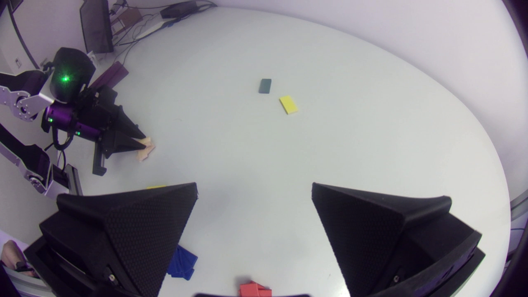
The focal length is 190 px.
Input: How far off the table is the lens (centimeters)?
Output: The camera is at 27 cm.
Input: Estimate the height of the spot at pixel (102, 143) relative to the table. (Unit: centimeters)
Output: Its height is 11 cm.
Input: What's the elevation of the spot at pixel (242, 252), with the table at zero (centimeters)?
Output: It's 0 cm up.
